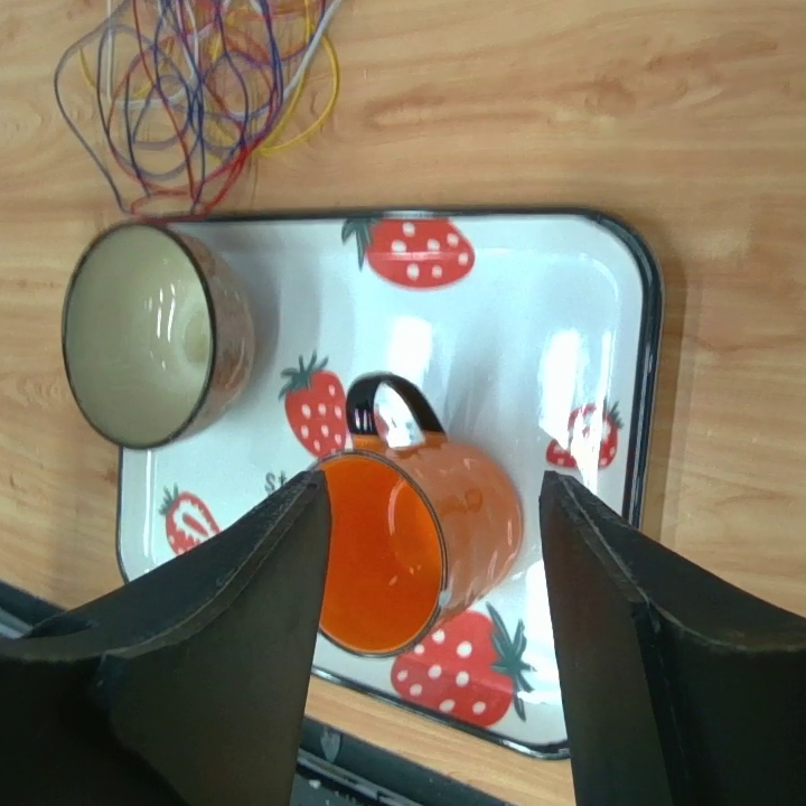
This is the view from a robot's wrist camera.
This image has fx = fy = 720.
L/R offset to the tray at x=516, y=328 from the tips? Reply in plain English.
Something like 41 mm right.
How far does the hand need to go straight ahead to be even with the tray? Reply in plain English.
About 175 mm.
